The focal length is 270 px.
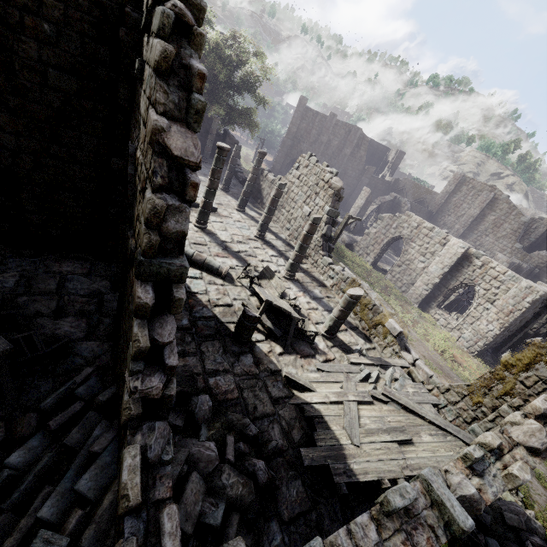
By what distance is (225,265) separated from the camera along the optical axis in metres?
11.8

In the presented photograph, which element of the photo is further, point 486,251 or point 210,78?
point 486,251

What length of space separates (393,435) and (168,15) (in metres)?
9.61

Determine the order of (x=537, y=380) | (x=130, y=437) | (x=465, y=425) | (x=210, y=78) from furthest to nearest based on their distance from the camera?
(x=210, y=78)
(x=465, y=425)
(x=537, y=380)
(x=130, y=437)

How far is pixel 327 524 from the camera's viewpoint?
17.7 feet

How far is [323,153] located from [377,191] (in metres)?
11.3

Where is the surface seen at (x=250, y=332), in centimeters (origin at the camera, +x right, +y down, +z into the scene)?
(-67, 177, 815)

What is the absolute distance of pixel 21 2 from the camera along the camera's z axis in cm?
552

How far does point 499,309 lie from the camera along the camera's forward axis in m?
17.7

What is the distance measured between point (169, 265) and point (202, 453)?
3359mm

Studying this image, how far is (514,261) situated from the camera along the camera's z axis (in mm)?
25484

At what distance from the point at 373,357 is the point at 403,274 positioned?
15897mm

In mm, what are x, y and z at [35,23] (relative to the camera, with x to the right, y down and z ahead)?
(-5011, -5263, 5758)

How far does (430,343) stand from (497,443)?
13724 mm

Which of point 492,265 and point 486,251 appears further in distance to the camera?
point 486,251

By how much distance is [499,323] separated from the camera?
1767 cm

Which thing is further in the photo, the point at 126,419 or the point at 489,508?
the point at 489,508

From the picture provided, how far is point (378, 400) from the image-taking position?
8086 mm

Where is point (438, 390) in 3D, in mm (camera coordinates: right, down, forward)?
(5678, 4006, 9391)

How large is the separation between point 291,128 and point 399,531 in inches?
1827

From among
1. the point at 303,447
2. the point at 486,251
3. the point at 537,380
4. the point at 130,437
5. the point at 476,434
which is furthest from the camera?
the point at 486,251

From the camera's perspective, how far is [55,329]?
20.8 feet

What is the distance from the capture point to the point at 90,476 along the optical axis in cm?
384
